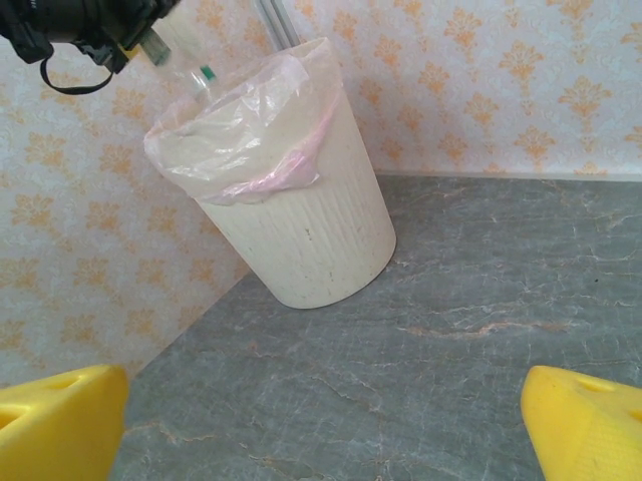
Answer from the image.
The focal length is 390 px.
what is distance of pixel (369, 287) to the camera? From the lens, pixel (369, 287) is about 0.544 m away.
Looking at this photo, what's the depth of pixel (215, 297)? Pixel (215, 297) appears at a camera distance of 0.781 m.
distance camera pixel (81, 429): The depth of pixel (81, 429) is 0.078 m.
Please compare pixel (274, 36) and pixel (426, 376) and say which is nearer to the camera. Of pixel (274, 36) and pixel (426, 376), the one in front from the camera's view is pixel (426, 376).
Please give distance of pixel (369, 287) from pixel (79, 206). The distance separating pixel (369, 287) and pixel (79, 206) is roughly 0.468 m.
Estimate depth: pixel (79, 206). From the look of it, pixel (79, 206) is 0.612 m from the camera.
